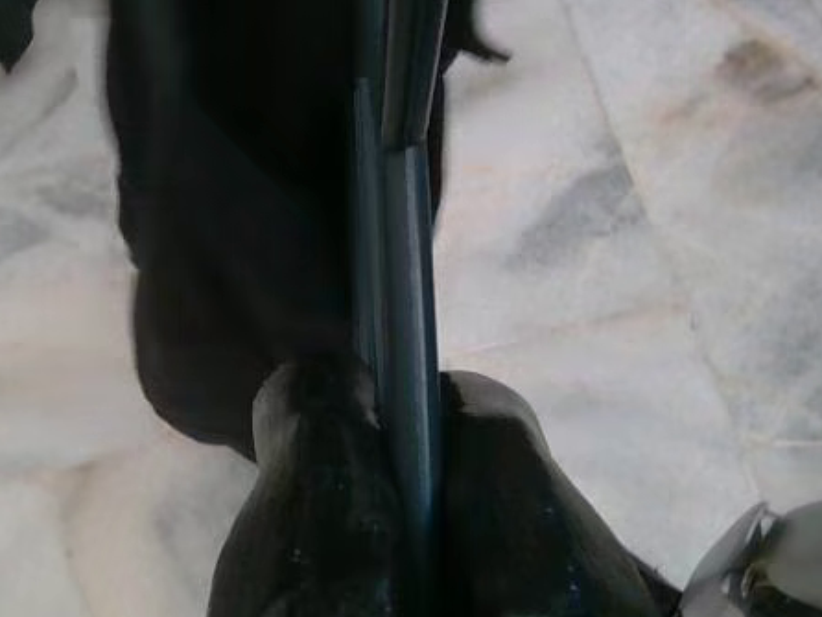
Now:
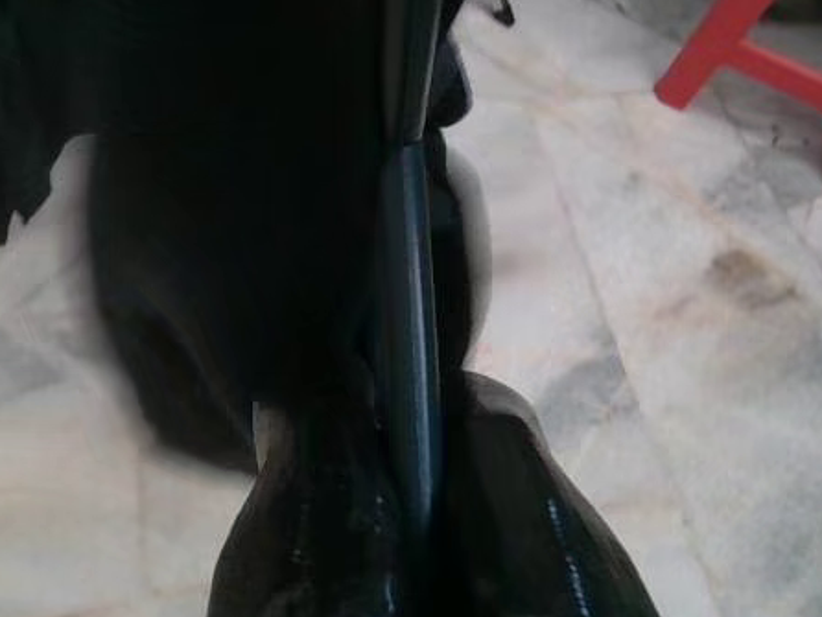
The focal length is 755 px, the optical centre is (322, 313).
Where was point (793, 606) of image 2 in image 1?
[799, 398]
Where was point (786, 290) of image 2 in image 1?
[804, 79]
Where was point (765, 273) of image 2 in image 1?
[783, 63]
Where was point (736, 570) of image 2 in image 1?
[744, 369]
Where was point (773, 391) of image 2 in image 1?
[786, 188]
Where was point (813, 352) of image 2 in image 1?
out of view
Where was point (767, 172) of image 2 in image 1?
out of view
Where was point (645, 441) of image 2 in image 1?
[653, 249]
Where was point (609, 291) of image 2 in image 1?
[613, 97]
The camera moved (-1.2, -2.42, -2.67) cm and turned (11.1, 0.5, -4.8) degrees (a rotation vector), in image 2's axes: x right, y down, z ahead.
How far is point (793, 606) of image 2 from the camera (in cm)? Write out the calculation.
In image 1: (799, 398)
Lens distortion: small
With the camera's turn undone = (799, 398) rotated by (-11.1, -0.5, 4.8) degrees = (797, 592)
Parallax in y = 592 - 606 = -14 px
Pixels from centre = 592 - 313 = 279 px
Depth = (focal length * move down - pixels from centre * move ahead) / parallax = (755 * (-2.42) - 279 * (-2.67)) / (-14) = (-1827.1 - (-744.93)) / (-14) = -1082.17 / (-14) = 77.3 cm
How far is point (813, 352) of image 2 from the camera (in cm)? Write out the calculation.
In image 1: out of view, so can't triangulate
Estimated depth: about 93.8 cm
